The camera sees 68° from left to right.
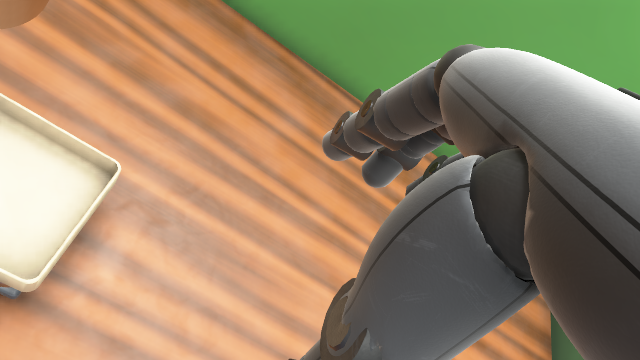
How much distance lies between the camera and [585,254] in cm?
6.4

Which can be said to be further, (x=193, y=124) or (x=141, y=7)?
(x=141, y=7)

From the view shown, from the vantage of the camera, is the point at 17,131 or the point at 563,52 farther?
the point at 563,52

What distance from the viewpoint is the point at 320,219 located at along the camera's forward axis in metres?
0.609

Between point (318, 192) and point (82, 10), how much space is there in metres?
0.359

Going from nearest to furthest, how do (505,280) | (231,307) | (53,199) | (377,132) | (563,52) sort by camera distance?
1. (505,280)
2. (377,132)
3. (53,199)
4. (231,307)
5. (563,52)

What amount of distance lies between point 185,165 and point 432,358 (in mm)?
480

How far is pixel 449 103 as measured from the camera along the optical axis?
0.372 feet

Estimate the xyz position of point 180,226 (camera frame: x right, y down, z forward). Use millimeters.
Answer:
(-149, 50, 505)

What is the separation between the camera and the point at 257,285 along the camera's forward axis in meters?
0.522

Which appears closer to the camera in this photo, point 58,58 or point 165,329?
point 165,329

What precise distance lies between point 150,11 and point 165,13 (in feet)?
0.064

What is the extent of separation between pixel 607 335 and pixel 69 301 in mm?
451

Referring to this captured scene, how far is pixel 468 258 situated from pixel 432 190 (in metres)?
0.015

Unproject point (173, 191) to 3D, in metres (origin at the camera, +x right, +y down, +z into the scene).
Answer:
(-0.160, 0.013, 0.518)

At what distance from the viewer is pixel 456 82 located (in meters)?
0.114

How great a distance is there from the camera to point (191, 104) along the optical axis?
1.910 feet

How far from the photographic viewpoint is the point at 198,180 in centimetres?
54.1

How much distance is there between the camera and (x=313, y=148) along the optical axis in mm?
658

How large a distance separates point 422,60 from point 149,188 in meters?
0.408

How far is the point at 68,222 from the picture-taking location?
1.363 ft

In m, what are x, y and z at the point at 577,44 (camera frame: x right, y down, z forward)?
(0.322, -0.170, 0.593)

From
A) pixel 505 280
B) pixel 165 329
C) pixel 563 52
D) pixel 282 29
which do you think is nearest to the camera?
pixel 505 280
